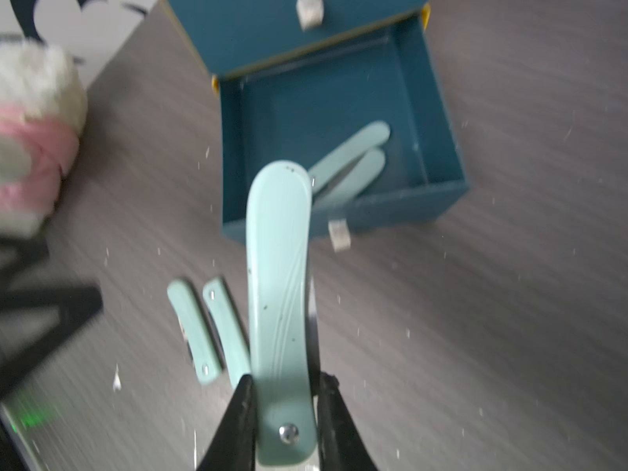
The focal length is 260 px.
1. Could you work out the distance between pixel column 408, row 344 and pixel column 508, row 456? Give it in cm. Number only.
9
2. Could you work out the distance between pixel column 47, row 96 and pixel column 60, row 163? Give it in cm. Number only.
7
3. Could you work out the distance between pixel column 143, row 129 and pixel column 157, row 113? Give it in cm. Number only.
3
